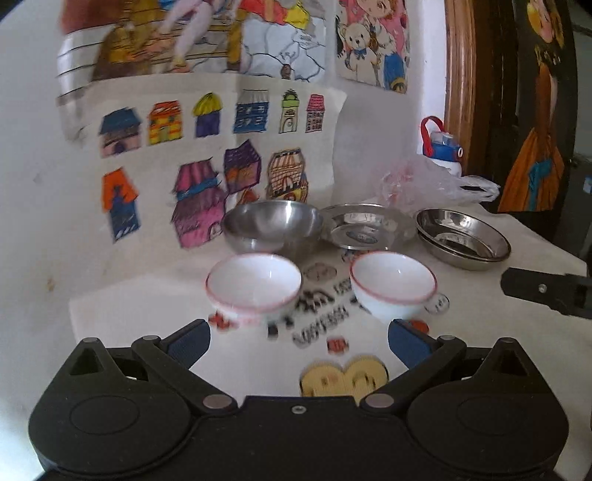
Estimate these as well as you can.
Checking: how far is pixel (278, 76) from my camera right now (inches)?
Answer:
approx. 12.5 in
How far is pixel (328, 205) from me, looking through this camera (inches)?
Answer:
approx. 19.0 in
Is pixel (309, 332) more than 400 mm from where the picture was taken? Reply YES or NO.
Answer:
NO
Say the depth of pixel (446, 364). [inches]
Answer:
approx. 2.9 in
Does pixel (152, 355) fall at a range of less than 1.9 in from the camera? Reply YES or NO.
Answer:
NO
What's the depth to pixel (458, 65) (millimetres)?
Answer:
approx. 450 mm
